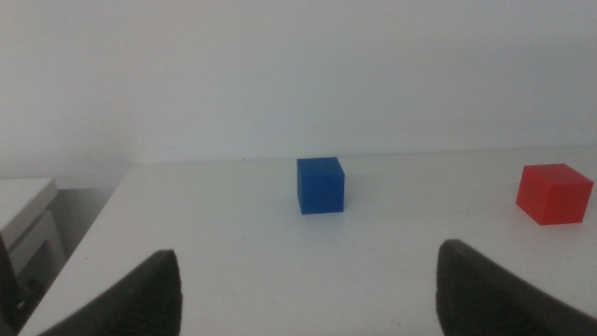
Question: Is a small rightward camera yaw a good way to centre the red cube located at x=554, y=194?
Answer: yes

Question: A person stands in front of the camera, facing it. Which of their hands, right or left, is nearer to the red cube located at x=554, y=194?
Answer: left

